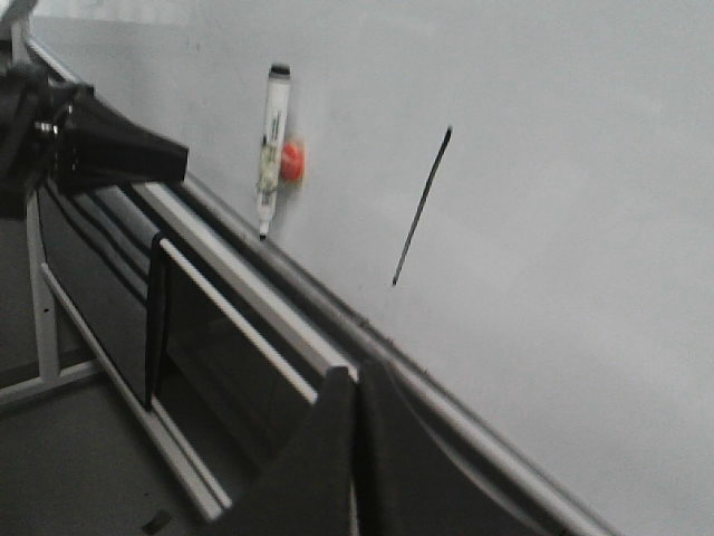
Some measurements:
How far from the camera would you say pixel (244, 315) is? 52.8 cm
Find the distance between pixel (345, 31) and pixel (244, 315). 28.8 cm
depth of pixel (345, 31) 34.5 cm
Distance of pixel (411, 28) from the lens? 30.8 cm
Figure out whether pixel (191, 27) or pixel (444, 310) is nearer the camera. Pixel (444, 310)
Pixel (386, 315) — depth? 37.2 cm
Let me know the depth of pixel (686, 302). 23.2 cm
